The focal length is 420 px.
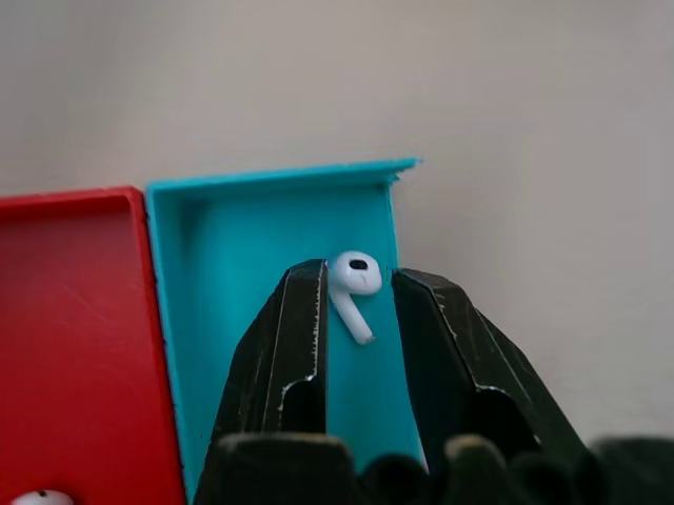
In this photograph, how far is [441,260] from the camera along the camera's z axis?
0.162 m

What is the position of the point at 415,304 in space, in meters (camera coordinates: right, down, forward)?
(0.017, 0.010, 0.083)

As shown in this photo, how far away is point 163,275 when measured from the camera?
12.2 cm

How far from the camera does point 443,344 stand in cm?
6.9

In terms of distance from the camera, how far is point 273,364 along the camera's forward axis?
6.3 cm

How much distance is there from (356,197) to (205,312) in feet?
0.226

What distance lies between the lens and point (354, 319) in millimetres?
151

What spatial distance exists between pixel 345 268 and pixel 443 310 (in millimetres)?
77

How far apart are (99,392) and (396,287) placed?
11.5 centimetres

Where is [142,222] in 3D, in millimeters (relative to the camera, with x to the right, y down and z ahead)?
(-57, -9, 126)

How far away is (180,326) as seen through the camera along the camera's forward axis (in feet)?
0.427

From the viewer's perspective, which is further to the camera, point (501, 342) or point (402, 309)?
point (402, 309)

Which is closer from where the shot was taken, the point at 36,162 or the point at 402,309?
the point at 402,309

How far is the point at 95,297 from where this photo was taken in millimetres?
142

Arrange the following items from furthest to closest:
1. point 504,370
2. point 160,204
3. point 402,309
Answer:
1. point 160,204
2. point 402,309
3. point 504,370

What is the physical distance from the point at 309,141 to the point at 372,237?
43 millimetres

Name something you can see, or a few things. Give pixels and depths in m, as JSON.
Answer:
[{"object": "earbud", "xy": [353, 276], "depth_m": 0.148}]

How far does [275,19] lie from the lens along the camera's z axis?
15.2 cm
